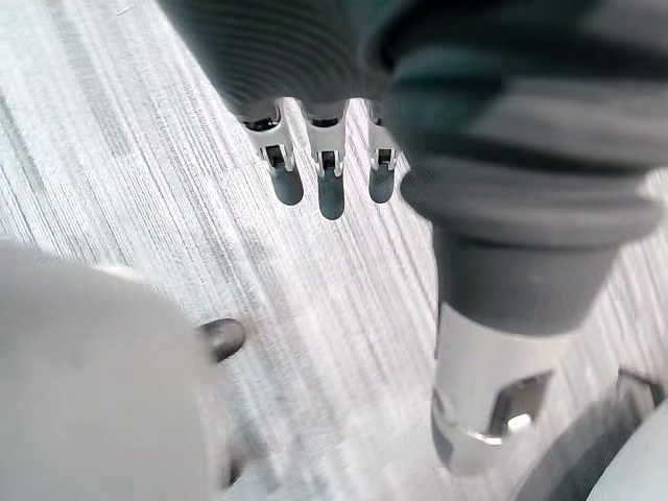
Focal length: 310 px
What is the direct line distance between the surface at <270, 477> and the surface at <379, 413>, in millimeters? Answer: 211 millimeters
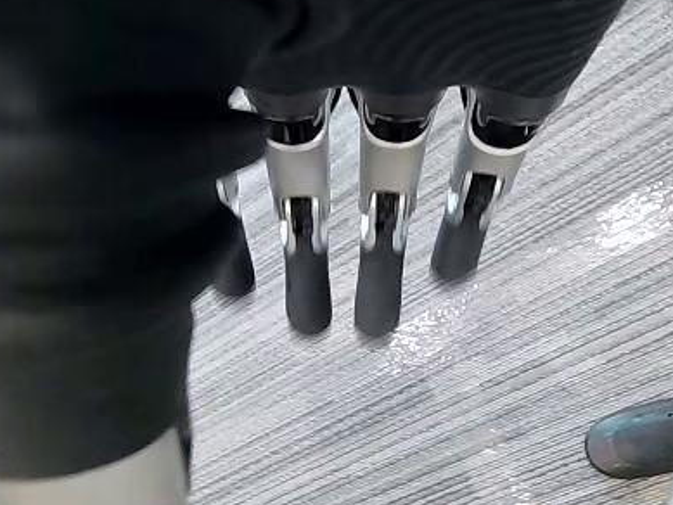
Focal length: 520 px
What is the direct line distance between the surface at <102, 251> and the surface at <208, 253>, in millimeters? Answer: 11 millimeters
